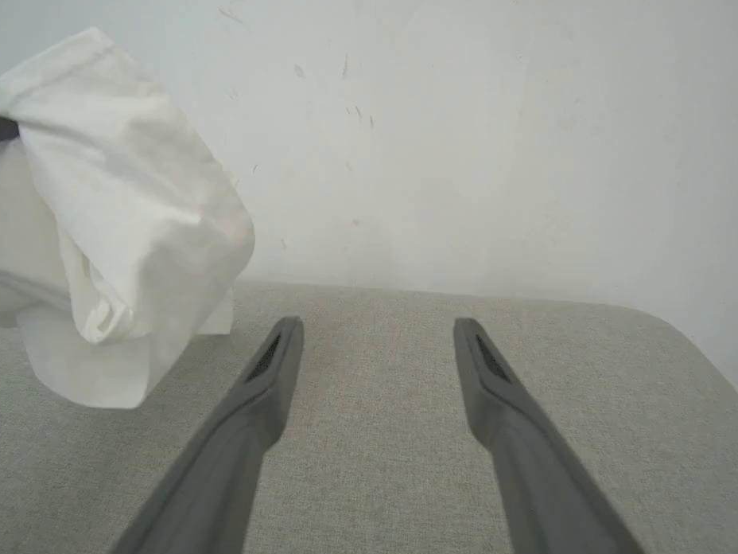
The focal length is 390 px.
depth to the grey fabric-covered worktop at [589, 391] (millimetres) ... 364
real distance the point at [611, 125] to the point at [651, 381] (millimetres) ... 333
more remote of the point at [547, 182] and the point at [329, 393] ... point at [547, 182]
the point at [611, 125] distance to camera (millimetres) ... 505
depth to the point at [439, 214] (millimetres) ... 600
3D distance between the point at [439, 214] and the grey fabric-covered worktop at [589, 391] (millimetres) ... 329
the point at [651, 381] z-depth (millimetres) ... 380
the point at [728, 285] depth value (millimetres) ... 607
